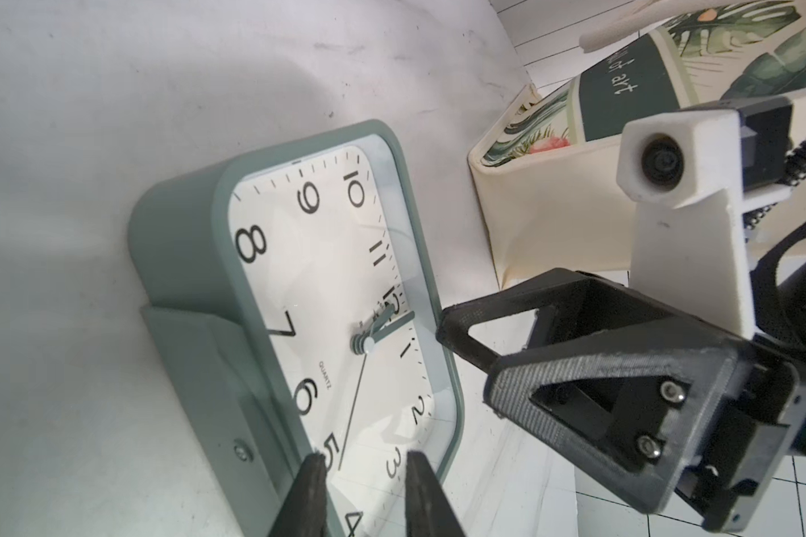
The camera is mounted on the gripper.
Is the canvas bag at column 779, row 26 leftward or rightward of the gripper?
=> right
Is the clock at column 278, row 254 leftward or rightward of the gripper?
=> left
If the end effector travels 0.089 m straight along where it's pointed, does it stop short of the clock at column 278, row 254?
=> Nope.
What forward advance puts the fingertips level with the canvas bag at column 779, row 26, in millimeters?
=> 243
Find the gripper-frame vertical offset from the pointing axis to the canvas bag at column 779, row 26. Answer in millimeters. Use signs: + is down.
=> -100
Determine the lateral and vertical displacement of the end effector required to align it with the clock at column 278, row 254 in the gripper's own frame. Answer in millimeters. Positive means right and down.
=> (-24, -34)
